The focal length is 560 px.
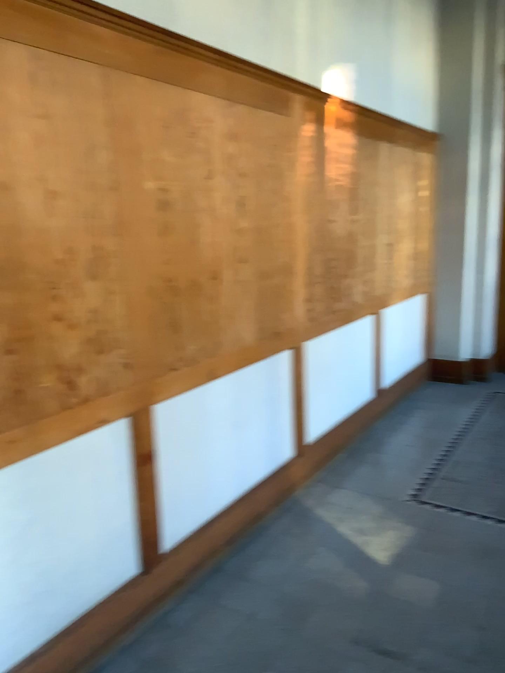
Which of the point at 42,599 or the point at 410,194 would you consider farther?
the point at 410,194

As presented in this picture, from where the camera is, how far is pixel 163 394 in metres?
2.27

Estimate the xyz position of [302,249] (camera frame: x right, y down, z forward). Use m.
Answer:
(0.29, -0.45, 3.15)

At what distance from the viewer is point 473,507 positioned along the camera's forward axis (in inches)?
119

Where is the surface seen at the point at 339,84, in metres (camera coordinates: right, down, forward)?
(0.54, -1.50, 3.42)

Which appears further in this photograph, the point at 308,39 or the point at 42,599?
the point at 308,39

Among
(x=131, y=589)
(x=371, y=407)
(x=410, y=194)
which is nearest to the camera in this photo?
(x=131, y=589)

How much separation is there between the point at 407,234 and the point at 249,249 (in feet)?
7.96

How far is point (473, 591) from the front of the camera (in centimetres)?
235

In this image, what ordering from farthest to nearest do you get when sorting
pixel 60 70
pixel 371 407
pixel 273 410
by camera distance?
pixel 371 407, pixel 273 410, pixel 60 70

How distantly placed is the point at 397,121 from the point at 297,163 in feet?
5.47

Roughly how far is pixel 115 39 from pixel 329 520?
2.40 metres

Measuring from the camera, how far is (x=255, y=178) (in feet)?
8.85

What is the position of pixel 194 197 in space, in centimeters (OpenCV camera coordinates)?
(-24, -55, 232)

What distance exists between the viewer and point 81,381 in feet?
6.20

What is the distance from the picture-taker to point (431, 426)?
4.21 m

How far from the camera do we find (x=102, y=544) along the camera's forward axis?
2068 mm

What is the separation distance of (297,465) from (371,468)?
532 millimetres

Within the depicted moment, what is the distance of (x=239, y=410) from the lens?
2.80m

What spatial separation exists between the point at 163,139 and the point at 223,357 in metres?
1.00

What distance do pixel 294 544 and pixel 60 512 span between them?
50.4 inches

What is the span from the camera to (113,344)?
2.00 m
